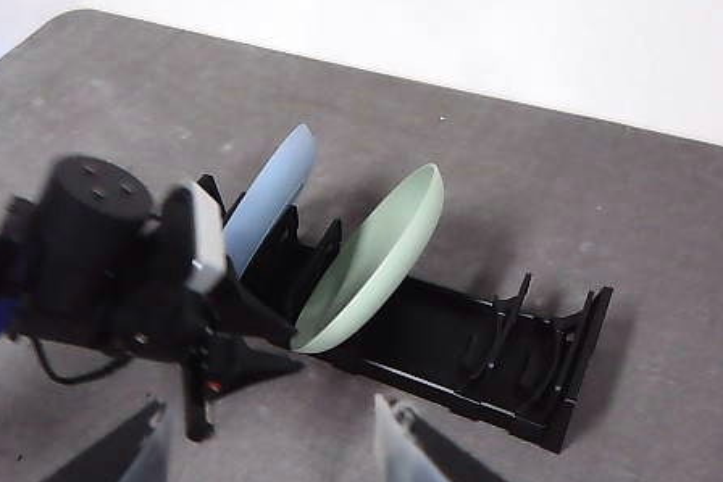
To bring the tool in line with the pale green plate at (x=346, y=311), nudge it right.
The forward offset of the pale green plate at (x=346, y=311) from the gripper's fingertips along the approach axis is 14.9 inches.
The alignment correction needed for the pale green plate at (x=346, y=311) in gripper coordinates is 1.8 inches right and 5.8 inches down.
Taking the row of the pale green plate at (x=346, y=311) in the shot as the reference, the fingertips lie below it.
